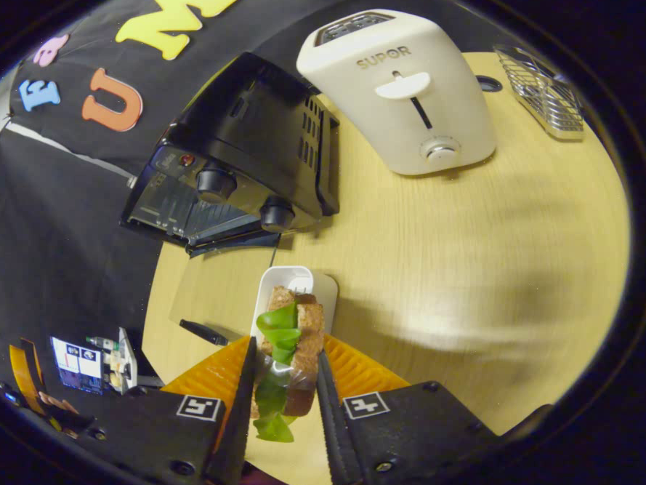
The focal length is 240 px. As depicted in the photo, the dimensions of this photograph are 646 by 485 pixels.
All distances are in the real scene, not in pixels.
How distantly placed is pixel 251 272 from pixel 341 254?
0.508ft

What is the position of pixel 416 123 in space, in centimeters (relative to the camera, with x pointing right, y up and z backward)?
(7.6, 9.9, -14.6)

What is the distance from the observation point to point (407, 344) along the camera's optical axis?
0.17 meters

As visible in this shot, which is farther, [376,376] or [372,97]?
[372,97]

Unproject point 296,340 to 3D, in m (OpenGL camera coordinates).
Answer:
(-0.012, -0.058, -0.112)

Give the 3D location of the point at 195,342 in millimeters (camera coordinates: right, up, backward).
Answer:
(-240, -228, -370)

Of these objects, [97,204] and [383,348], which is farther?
[97,204]

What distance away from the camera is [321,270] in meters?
0.26

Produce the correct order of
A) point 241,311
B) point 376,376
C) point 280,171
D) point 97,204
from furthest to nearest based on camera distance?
point 97,204 > point 241,311 > point 280,171 > point 376,376

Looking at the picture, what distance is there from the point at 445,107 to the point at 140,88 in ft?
2.68

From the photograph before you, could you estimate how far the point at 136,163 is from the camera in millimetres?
768

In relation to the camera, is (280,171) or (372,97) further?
(280,171)

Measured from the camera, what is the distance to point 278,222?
22.6cm

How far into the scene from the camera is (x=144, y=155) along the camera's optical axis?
0.73 m

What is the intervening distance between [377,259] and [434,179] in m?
0.11

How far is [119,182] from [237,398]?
1321mm

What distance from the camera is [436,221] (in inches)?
8.05

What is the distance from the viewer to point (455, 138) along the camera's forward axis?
0.490 feet

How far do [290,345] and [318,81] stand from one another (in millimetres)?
187

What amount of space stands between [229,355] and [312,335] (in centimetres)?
4.7

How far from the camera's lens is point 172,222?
1.242 feet

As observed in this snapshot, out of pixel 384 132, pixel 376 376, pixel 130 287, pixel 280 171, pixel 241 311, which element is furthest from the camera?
pixel 130 287

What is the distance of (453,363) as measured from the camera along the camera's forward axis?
0.14m
